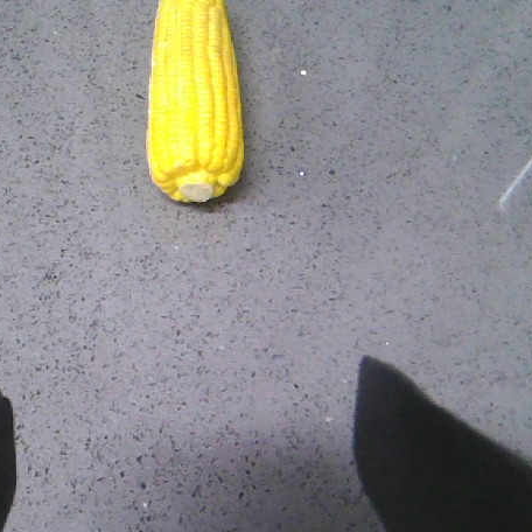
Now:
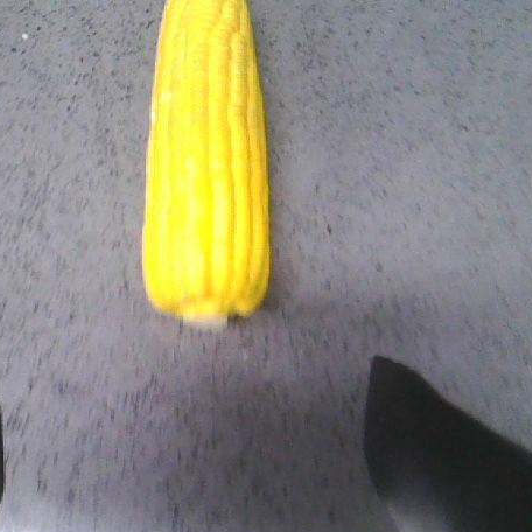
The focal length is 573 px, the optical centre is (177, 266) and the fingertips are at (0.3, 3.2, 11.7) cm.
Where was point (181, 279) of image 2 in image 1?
[175, 150]
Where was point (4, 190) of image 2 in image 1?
[39, 128]
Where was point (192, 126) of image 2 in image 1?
[181, 58]
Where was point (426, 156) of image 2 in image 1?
[365, 100]
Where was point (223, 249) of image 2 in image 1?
[207, 131]
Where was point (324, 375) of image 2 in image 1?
[292, 243]
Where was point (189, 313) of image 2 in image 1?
[183, 182]
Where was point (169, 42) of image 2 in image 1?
[164, 14]
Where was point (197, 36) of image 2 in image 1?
[184, 7]
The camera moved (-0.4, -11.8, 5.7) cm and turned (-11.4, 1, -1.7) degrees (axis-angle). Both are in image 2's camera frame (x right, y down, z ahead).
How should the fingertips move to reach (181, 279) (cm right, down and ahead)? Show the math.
In image 1: (175, 150)
Lens distortion: small
Corrected for the turn = (175, 150) rotated by (11.4, -1, 1.7) degrees = (170, 24)
Parallax in y = 24 − 279 = -255 px
Pixels from centre = 24 − 266 = -242 px
Depth = (focal length × move down − pixels from centre × move ahead) ÷ parallax = (573 × (-11.8) − (-242) × 5.7) ÷ (-255) = (-6761.4 − (-1379.4)) ÷ (-255) = -5382 ÷ (-255) = 21.1 cm
Right of the camera = (x − centre x) × depth ÷ focal length = (181 − 177) × 21.1 ÷ 573 = 0.1 cm
Down from the camera = (y − centre y) × depth ÷ focal length = (279 − 266) × 21.1 ÷ 573 = 0.5 cm
From the fingertips = (right, down, depth) − fingertips = (0.1, 0.5, 21.1) − (0.3, 3.2, 11.7) = (-0.2, -2.7, 9.4) cm
Is that point where the fingertips would close? no
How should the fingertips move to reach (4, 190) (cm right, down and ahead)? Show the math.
In image 1: (39, 128)
Lens distortion: small
Corrected for the turn = (39, 128) rotated by (11.4, -1, 1.7) degrees = (24, -6)
Parallax in y = -6 − 190 = -196 px
Pixels from centre = -6 − 266 = -272 px
Depth = (focal length × move down − pixels from centre × move ahead) ÷ parallax = (573 × (-11.8) − (-272) × 5.7) ÷ (-196) = (-6761.4 − (-1550.4)) ÷ (-196) = -5211 ÷ (-196) = 26.6 cm
Right of the camera = (x − centre x) × depth ÷ focal length = (4 − 177) × 26.6 ÷ 573 = -8.0 cm
Down from the camera = (y − centre y) × depth ÷ focal length = (190 − 266) × 26.6 ÷ 573 = -3.5 cm
From the fingertips = (right, down, depth) − fingertips = (-8.0, -3.5, 26.6) − (0.3, 3.2, 11.7) = (-8.3, -6.7, 14.9) cm
Is that point where the fingertips would close? no
